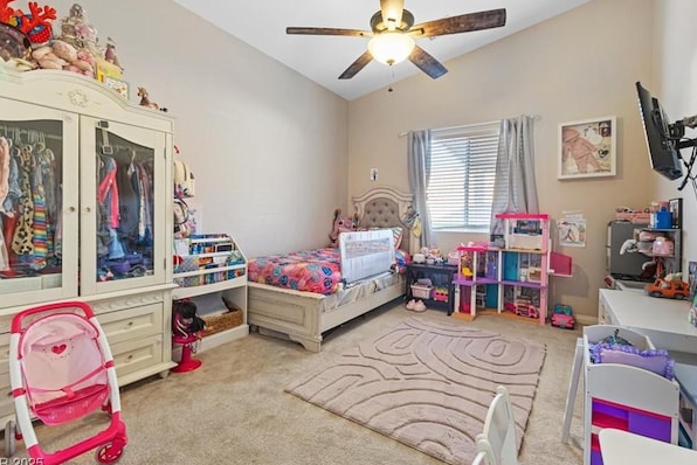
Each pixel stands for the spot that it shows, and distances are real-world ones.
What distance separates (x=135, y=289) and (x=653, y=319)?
9.97 feet

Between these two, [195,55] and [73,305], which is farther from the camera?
[195,55]

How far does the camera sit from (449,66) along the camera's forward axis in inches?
169

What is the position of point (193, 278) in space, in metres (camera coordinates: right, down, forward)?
(-1.30, 0.39, 2.77)

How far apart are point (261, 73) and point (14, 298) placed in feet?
10.2

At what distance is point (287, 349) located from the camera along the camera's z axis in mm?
2842

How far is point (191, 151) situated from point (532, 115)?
376 centimetres

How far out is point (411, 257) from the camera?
4.39m

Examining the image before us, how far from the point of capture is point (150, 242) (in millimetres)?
2335

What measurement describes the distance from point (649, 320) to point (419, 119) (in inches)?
142

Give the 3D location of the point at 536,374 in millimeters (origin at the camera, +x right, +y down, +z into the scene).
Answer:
(1376, 1039, 2385)

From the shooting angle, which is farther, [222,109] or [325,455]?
[222,109]

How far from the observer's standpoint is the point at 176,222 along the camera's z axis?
2608 mm

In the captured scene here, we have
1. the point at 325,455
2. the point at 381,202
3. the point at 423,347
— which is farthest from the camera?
the point at 381,202

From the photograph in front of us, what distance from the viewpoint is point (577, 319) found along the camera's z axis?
356 cm

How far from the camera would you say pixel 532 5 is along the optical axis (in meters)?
3.33

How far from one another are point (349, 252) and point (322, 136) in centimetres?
230

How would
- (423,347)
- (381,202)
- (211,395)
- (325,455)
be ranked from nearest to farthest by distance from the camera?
(325,455) < (211,395) < (423,347) < (381,202)

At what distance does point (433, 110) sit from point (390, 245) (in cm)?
202

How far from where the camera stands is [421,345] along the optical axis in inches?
114

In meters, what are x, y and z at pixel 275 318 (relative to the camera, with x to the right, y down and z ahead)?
(-0.67, 0.79, 3.03)

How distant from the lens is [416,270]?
13.8 ft

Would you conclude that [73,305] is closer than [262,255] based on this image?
Yes
